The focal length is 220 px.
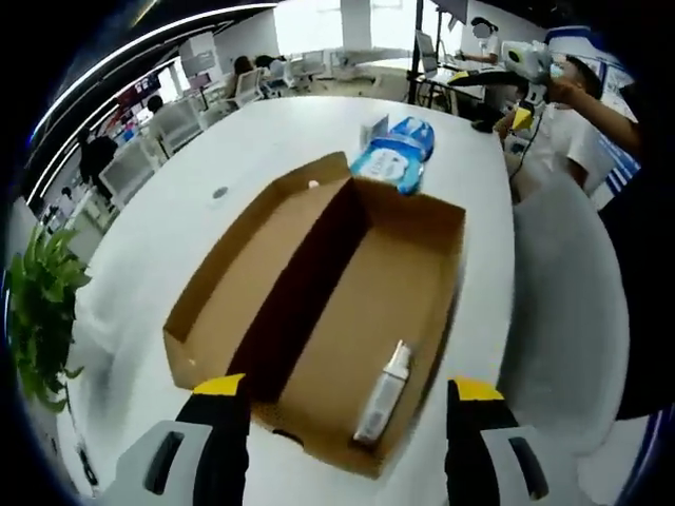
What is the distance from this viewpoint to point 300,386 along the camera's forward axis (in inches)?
9.23

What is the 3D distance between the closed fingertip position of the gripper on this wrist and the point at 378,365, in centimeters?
13.4

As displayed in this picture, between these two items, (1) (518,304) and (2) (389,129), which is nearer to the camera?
(1) (518,304)

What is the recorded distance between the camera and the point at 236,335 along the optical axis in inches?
7.29

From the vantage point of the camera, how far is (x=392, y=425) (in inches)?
6.77

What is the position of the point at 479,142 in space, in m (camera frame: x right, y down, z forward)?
(0.392, -0.403, 0.501)

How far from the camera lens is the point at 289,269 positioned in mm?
215

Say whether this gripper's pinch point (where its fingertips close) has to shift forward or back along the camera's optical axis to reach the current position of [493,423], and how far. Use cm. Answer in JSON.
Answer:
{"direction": "back", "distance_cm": 6.6}

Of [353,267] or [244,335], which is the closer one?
[244,335]

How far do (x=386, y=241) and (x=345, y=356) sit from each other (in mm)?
173

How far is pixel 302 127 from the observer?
1.820ft

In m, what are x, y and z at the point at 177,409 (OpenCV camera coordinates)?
(-0.251, 0.195, 0.212)

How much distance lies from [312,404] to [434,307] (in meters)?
0.18

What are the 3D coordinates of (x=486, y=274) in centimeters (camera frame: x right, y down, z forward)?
(20.7, -0.3, 29.2)

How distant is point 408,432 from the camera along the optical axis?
203 mm

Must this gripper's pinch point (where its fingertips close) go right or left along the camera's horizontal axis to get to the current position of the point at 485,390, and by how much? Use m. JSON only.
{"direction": "right", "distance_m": 0.067}

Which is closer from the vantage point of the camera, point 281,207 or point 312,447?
point 312,447

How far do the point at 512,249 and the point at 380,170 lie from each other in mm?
271

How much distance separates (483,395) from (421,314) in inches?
7.62

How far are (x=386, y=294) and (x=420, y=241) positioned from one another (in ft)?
0.32

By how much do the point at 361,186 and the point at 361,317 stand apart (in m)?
0.17

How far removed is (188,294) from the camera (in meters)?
0.25

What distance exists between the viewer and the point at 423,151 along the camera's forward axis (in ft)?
1.33

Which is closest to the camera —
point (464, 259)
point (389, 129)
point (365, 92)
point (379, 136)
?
point (464, 259)

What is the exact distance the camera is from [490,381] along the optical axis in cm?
22.0

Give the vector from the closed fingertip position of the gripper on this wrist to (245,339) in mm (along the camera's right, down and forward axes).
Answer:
(-90, 6, 55)

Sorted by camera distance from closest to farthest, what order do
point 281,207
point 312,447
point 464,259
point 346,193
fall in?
point 312,447, point 346,193, point 464,259, point 281,207
